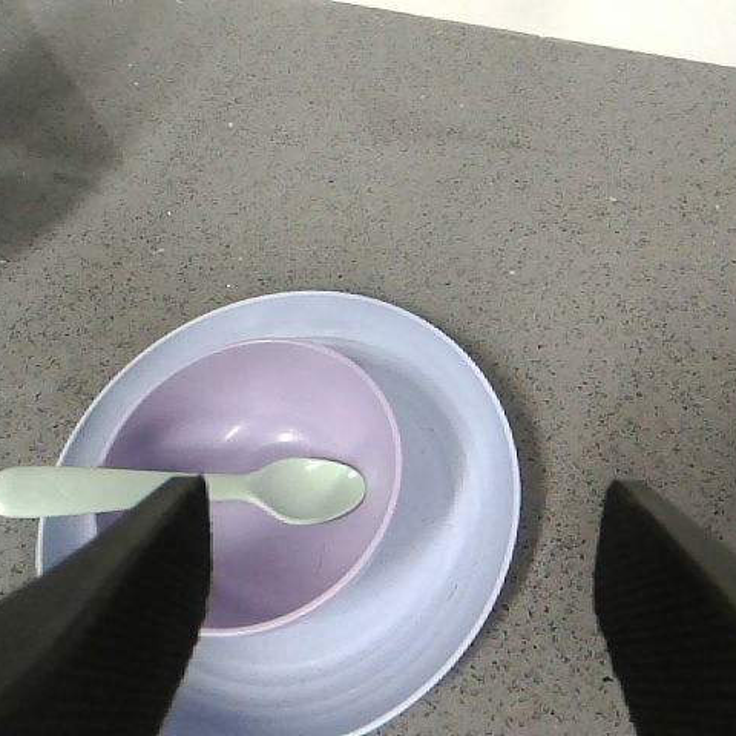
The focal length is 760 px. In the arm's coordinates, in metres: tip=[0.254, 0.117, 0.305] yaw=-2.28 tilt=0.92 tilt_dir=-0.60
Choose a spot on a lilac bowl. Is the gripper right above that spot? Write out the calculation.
Lilac bowl: pixel (261, 402)
Spot straight below the gripper: (480, 699)
Error right in the image ≈ -0.103 m
Error up in the image ≈ 0.133 m
Image right, in the arm's axes = (cos(yaw), sin(yaw)) = (cos(-2.28), sin(-2.28)) = (-0.651, -0.759)
Image up, in the arm's axes = (-sin(yaw), cos(yaw)) = (0.759, -0.651)
Move = error right * image right + error up * image up = -0.103 * (-0.651, -0.759) + 0.133 * (0.759, -0.651) = (0.168, -0.008) m
Target = tip + move = (0.254, 0.117) + (0.168, -0.008) = (0.422, 0.109) m
Length of the move = sqrt(0.168^2 + (-0.008)^2) = 0.168 m
Lined up (within 0.02 m)? 0.168 >= 0.02, so no
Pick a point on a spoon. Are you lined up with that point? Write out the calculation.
Spoon: pixel (298, 489)
Spot straight below the gripper: (480, 699)
Error right in the image ≈ -0.081 m
Error up in the image ≈ 0.088 m
Image right, in the arm's axes = (cos(yaw), sin(yaw)) = (cos(-2.28), sin(-2.28)) = (-0.651, -0.759)
Image up, in the arm's axes = (-sin(yaw), cos(yaw)) = (0.759, -0.651)
Move = error right * image right + error up * image up = -0.081 * (-0.651, -0.759) + 0.088 * (0.759, -0.651) = (0.120, 0.004) m
Target = tip + move = (0.254, 0.117) + (0.120, 0.004) = (0.374, 0.121) m
Length of the move = sqrt(0.120^2 + 0.004^2) = 0.120 m
Lined up (within 0.02 m)? 0.120 >= 0.02, so no
